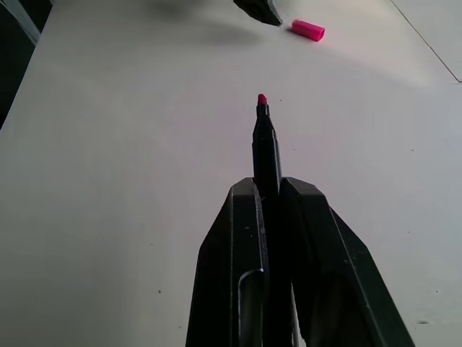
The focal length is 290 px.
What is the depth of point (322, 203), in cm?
7.1
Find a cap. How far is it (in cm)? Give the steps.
Position in the image: (309, 30)
Edges: (292, 25), (323, 35)
Size in pixels = sqrt((323 - 292)^2 + (35 - 25)^2) = 33 px
Physical size ≈ 3.4 cm
Depth = focal length * physical size / size in pixels = 290 * 3.4 / 33 = 29.9 cm
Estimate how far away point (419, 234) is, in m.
0.178
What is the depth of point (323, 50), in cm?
27.9
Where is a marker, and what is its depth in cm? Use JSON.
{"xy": [266, 141], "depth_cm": 9.5}
